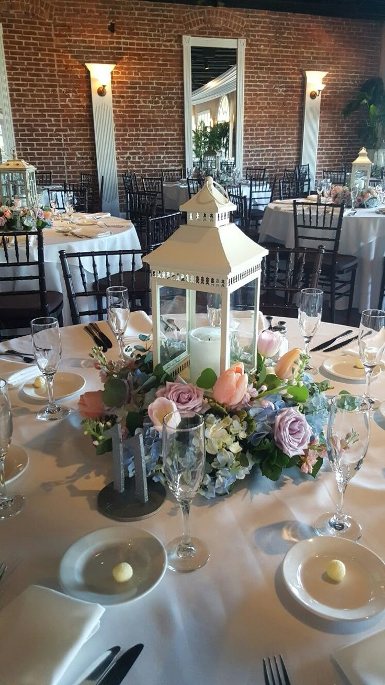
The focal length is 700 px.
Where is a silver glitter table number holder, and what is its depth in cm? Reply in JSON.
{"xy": [127, 487], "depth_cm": 117.3}
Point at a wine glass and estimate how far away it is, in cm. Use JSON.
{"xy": [184, 482], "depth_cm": 99.2}
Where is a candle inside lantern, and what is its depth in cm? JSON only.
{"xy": [204, 351], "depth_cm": 124.1}
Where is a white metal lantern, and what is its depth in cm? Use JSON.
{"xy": [203, 283], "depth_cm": 116.8}
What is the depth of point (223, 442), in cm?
110.1
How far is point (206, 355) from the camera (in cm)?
124.3
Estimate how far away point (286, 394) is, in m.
1.207
